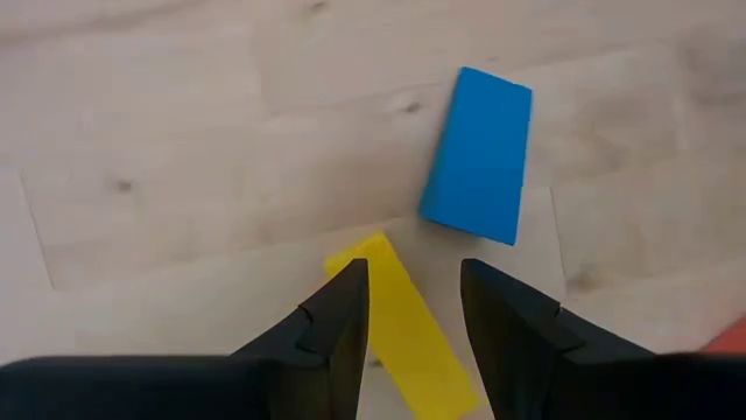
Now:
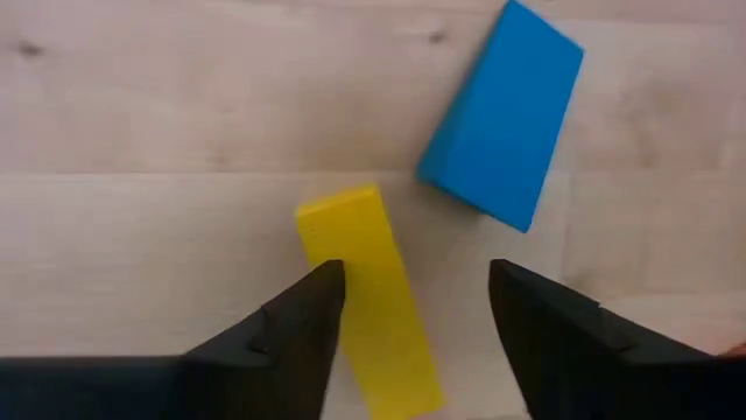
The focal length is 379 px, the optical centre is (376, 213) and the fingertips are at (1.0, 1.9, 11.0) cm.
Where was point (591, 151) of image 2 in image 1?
[562, 166]
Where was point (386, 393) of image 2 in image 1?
[427, 396]
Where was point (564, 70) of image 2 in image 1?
[518, 109]
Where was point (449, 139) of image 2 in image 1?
[436, 183]
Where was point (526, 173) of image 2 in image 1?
[502, 197]
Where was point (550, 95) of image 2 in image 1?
[510, 132]
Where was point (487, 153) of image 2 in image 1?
[467, 189]
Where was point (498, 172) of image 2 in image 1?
[478, 201]
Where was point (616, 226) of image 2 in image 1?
[601, 224]
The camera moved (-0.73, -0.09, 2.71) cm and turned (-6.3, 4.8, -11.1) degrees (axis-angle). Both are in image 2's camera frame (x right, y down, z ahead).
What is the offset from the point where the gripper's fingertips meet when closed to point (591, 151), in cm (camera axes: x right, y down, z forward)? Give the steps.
Match in image 1: (562, 166)
Lens distortion: small
Corrected for the turn = (562, 166) rotated by (6.3, -4.8, 11.1) degrees = (536, 159)
Parallax in x = 536 - 591 = -55 px
Pixels from centre = 536 - 376 = 160 px
Depth = (focal length * move right - pixels from centre * move ahead) / parallax = (379 * (-0.73) - 160 * 2.71) / (-55) = (-276.67 - 433.6) / (-55) = -710.27 / (-55) = 12.9 cm
Right of the camera = (x - centre x) * depth / focal length = (591 - 376) * 12.9 / 379 = 7.3 cm
Down from the camera = (y - centre y) * depth / focal length = (151 - 213) * 12.9 / 379 = -2.1 cm
From the fingertips = (right, down, depth) - fingertips = (7.3, -2.1, 12.9) - (1.0, 1.9, 11.0) = (6.3, -4.0, 1.9) cm
Between the fingers? no
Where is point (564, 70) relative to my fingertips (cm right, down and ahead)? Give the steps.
Match in image 1: (518, 109)
Lens distortion: small
Corrected for the turn = (518, 109) rotated by (6.3, -4.8, 11.1) degrees = (508, 94)
Parallax in x = 508 - 564 = -56 px
Pixels from centre = 508 - 376 = 132 px
Depth = (focal length * move right - pixels from centre * move ahead) / parallax = (379 * (-0.73) - 132 * 2.71) / (-56) = (-276.67 - 357.72) / (-56) = -634.39 / (-56) = 11.3 cm
Right of the camera = (x - centre x) * depth / focal length = (564 - 376) * 11.3 / 379 = 5.6 cm
Down from the camera = (y - centre y) * depth / focal length = (70 - 213) * 11.3 / 379 = -4.3 cm
From the fingertips = (right, down, depth) - fingertips = (5.6, -4.3, 11.3) - (1.0, 1.9, 11.0) = (4.6, -6.2, 0.3) cm
Between the fingers? no
